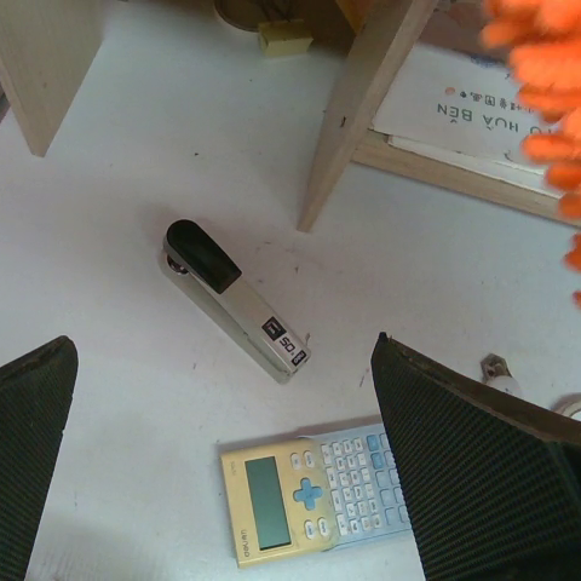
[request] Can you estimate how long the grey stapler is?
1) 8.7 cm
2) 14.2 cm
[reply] 2)
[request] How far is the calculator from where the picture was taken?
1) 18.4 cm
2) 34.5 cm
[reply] 2)
